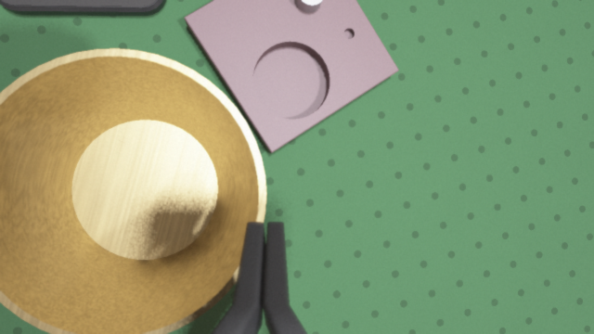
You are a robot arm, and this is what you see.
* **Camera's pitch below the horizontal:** 82 deg
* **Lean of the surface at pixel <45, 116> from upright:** 22 deg
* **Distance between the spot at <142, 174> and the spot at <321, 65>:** 4in
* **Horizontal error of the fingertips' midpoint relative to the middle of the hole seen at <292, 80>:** 3in
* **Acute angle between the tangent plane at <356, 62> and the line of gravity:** 90 deg
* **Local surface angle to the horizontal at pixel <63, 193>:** 65 deg
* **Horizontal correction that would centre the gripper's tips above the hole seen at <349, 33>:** 4in
